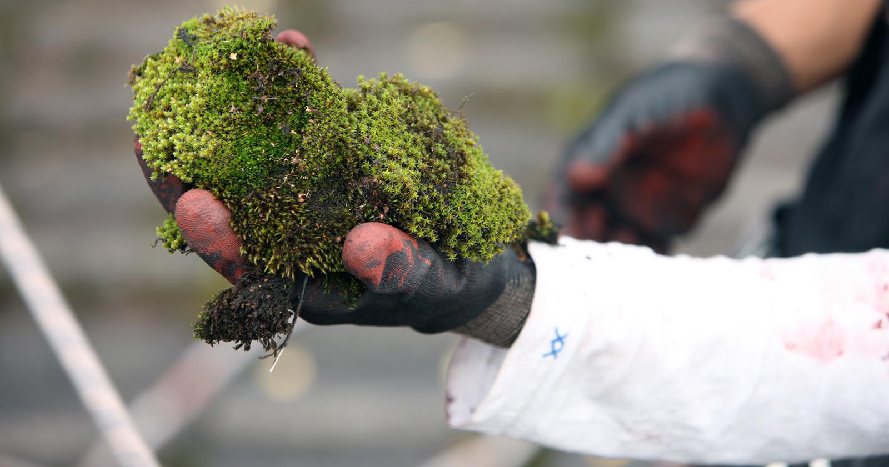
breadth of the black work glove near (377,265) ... 11 cm
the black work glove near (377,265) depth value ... 28 cm
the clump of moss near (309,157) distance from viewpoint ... 29 cm
